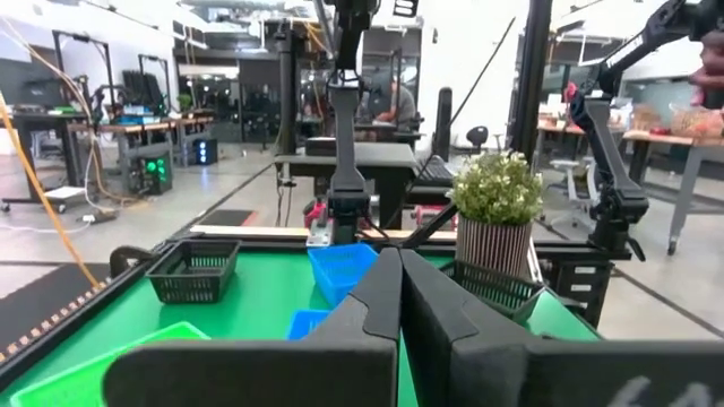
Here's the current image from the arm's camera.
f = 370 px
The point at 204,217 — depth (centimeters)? Somewhere near 364.8 centimeters.
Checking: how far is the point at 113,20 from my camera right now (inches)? About 190.2 inches.
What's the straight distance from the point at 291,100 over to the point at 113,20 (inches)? The distance is about 200.8 inches.
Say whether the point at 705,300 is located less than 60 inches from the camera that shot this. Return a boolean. False
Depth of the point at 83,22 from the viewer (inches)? Close to 177.1 inches.
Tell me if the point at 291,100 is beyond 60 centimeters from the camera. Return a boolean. True
